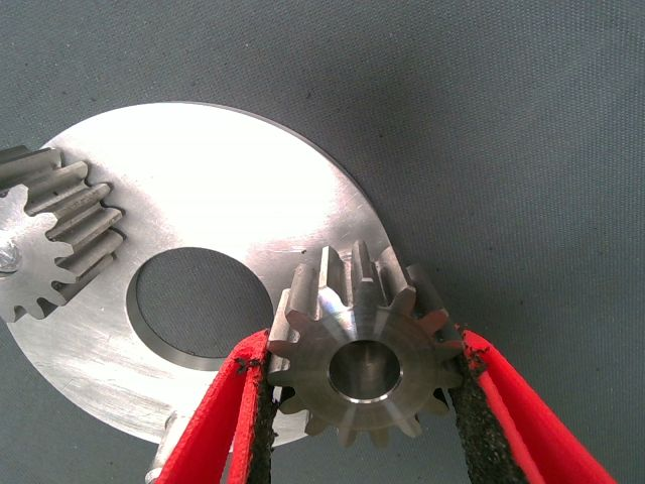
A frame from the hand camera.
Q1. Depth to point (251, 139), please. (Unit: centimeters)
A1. 10.8

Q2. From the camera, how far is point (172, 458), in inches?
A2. 2.4

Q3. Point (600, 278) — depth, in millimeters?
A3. 135

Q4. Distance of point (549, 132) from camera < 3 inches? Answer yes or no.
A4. no

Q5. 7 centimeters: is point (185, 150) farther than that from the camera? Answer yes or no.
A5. yes

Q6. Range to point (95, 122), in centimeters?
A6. 10.6

